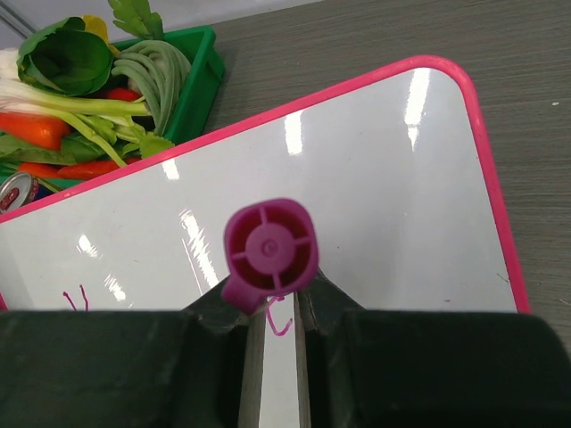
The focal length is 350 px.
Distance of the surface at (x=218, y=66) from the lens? ~47.6 cm
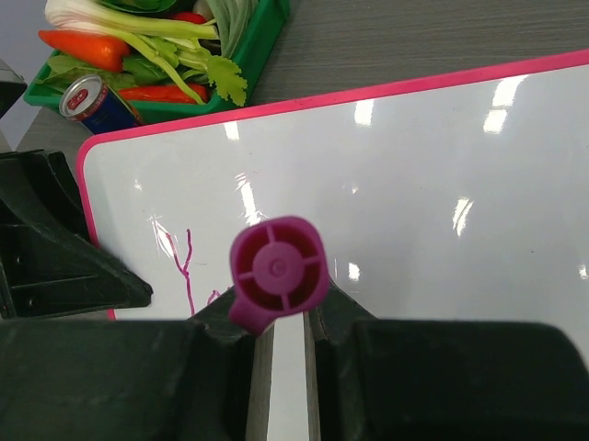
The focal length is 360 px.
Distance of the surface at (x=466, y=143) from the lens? ~15.9 cm
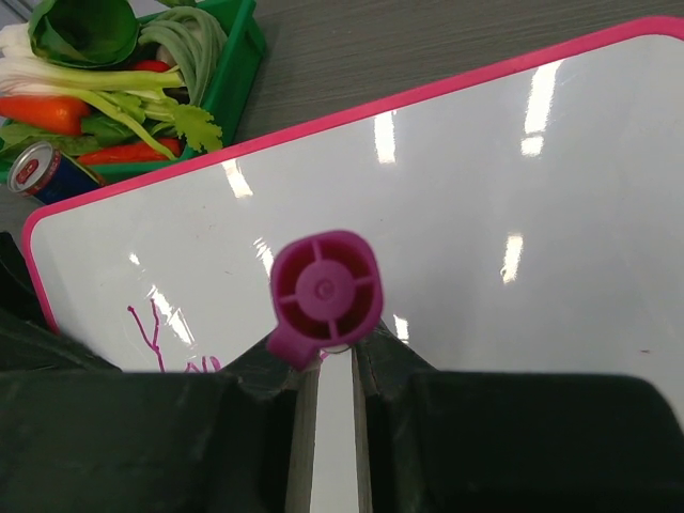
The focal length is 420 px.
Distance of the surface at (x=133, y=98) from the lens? ~44.8 cm
